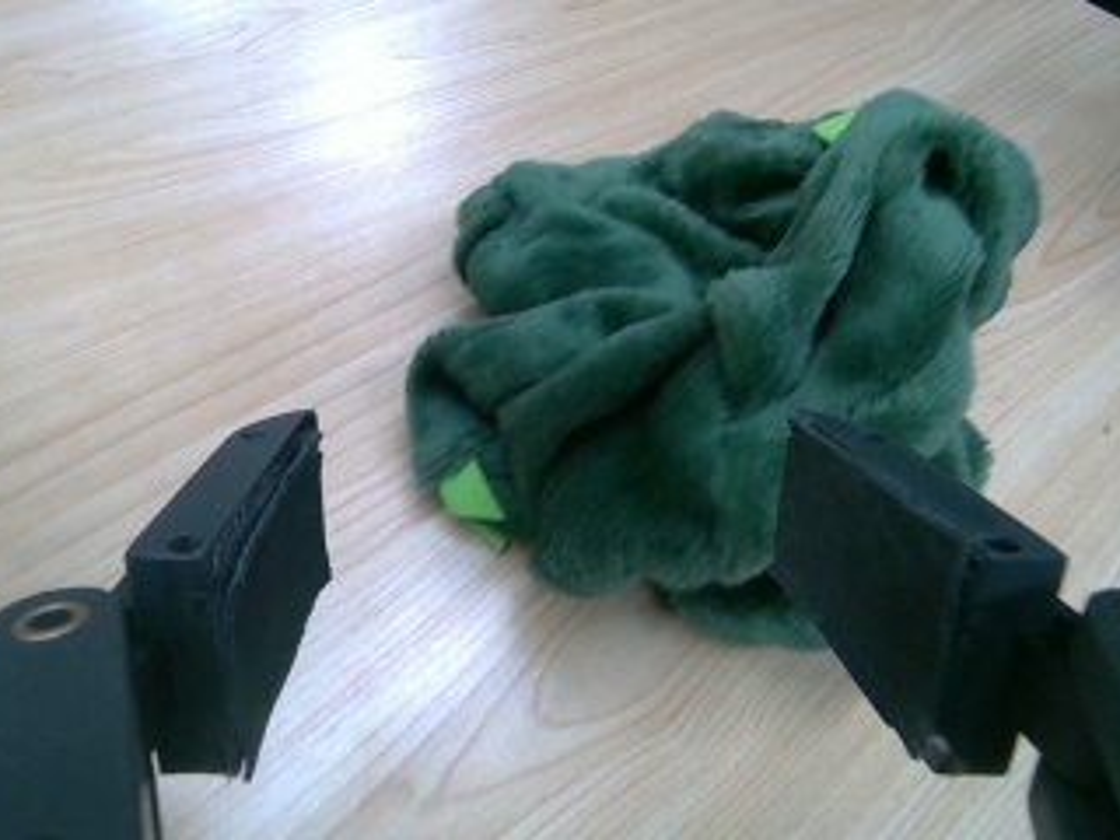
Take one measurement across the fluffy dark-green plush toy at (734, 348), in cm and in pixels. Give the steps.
Physical size ≈ 11.8 cm
Endpoints: (478, 298), (969, 395)
Size in pixels = √((969 − 478)² + (395 − 298)²) = 500 px
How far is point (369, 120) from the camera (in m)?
0.286
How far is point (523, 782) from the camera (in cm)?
16.6
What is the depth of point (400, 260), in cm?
24.8
